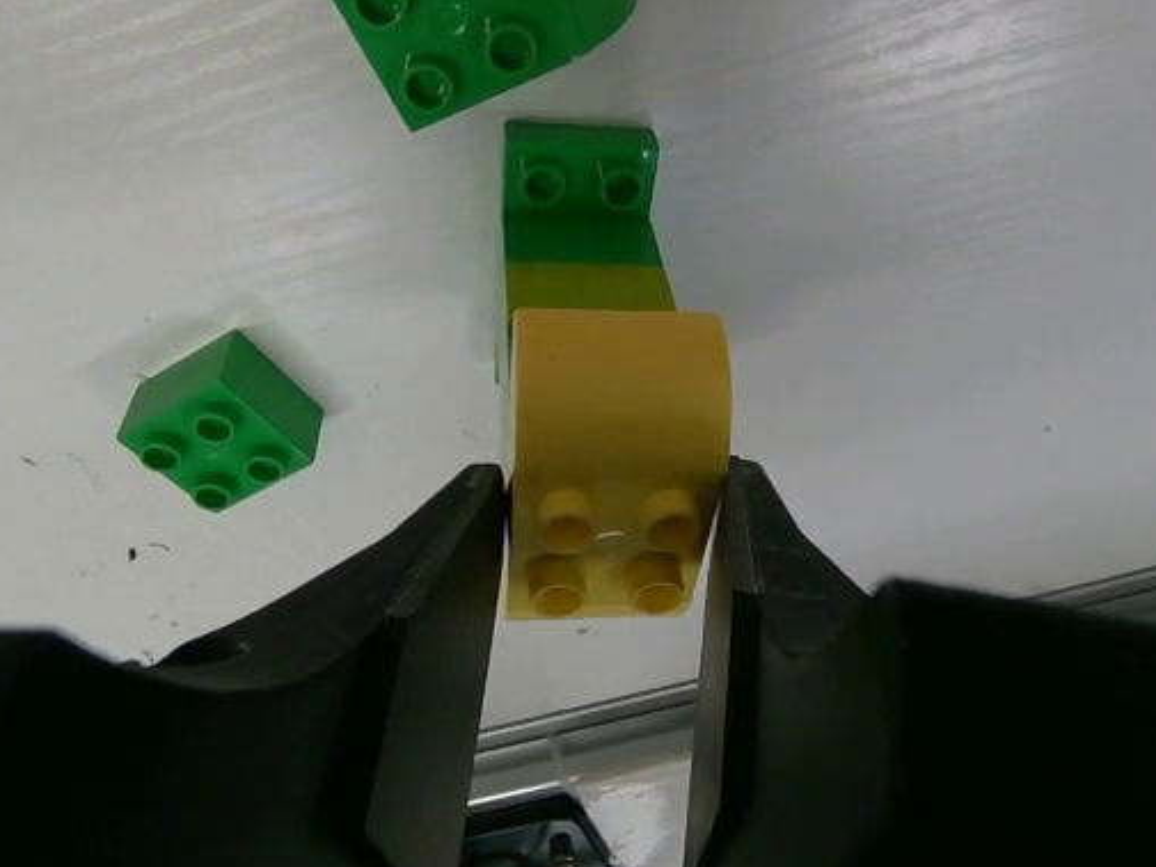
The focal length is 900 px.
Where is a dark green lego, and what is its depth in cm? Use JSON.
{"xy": [218, 424], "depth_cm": 20.4}
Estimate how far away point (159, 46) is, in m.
0.167
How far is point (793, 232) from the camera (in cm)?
20.8
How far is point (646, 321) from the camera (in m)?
0.136
